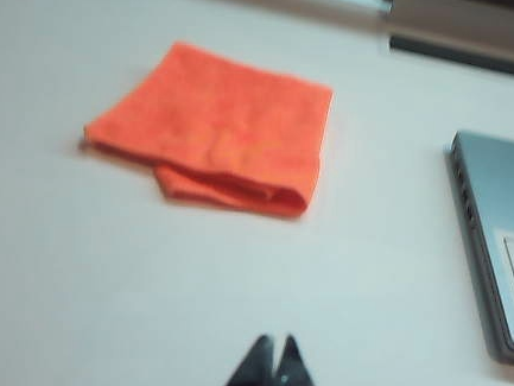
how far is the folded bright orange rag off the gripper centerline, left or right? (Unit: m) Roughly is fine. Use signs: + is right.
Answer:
-0.08
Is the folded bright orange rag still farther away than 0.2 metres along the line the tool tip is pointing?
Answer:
Yes.
